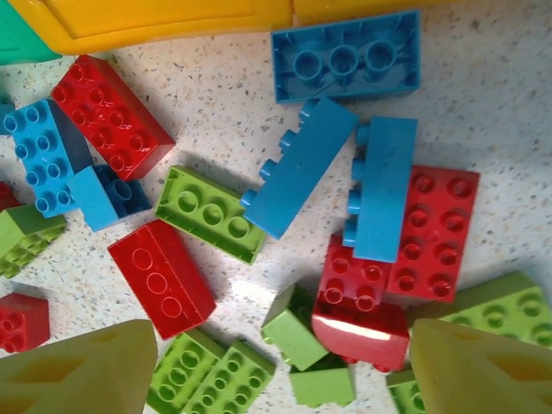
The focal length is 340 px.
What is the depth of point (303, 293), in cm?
19.0
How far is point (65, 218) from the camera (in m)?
0.221
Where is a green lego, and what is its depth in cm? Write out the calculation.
Position in the image: (194, 204)
Edges: (163, 189), (263, 239)
Size in the image = √((263 - 163)² + (239 - 189)²) = 112 px
Actual size ≈ 6.3 cm
Depth = focal length × actual size / size in the image = 340 × 6.3 / 112 = 19.1 cm
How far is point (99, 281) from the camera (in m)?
0.226
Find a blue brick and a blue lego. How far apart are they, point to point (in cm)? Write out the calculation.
Blue brick: pixel (363, 58), depth ≈ 15.0 cm
Blue lego: pixel (309, 150), depth ≈ 14.9 cm
Offset across the image ≈ 4.9 cm
Depth offset = 15.0 - 14.9 = 0.1 cm
Straight-line distance = √(offset across the image² + depth offset²) = √(4.9² + 0.1²) = 4.9 cm
